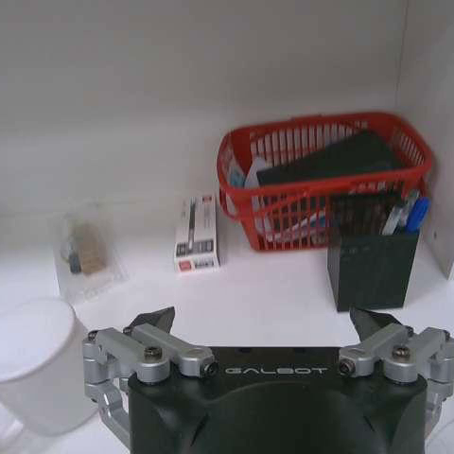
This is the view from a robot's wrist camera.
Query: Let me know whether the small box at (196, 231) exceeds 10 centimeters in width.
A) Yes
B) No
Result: B
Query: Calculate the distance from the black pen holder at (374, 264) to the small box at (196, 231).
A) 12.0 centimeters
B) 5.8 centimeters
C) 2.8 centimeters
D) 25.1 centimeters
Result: D
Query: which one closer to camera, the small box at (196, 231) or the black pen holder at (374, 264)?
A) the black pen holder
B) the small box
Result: A
